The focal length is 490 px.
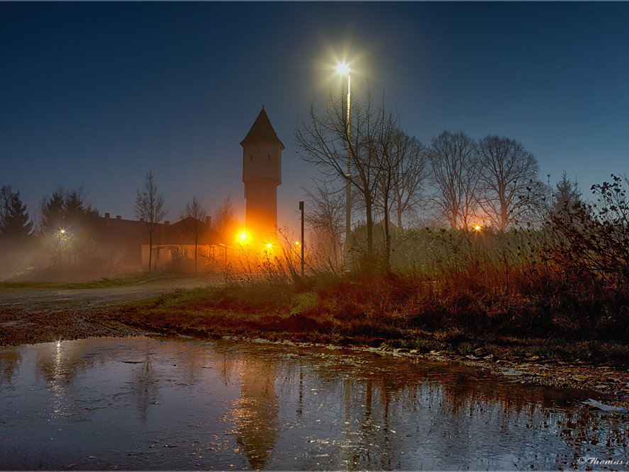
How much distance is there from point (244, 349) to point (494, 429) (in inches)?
188

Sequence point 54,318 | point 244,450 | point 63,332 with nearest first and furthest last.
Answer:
point 244,450 → point 63,332 → point 54,318

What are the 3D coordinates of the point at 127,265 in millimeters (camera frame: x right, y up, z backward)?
(-22459, -3483, -58223)

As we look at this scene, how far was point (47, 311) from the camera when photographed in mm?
13761

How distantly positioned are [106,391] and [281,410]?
1.95m

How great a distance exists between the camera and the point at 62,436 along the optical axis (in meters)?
3.69

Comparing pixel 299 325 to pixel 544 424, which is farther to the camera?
pixel 299 325

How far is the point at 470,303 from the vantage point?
902 cm

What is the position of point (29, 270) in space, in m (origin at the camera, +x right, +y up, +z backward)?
(-26.57, -3.24, -45.21)

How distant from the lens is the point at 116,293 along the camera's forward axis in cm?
2192

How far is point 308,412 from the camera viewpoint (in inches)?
173

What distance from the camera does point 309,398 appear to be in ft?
16.0

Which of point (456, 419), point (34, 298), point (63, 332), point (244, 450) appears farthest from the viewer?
point (34, 298)

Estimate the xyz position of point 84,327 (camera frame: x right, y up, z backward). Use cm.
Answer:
(-492, -196, -1040)

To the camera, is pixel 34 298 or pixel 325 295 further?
pixel 34 298

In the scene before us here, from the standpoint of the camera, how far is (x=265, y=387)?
531 cm

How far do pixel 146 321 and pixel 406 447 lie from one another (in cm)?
904

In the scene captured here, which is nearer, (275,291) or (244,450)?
(244,450)

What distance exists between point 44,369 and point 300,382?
10.6 feet

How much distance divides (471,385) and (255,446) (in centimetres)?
287

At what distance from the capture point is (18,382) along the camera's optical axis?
212 inches

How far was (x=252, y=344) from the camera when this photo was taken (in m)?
8.46

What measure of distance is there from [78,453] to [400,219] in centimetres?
3552
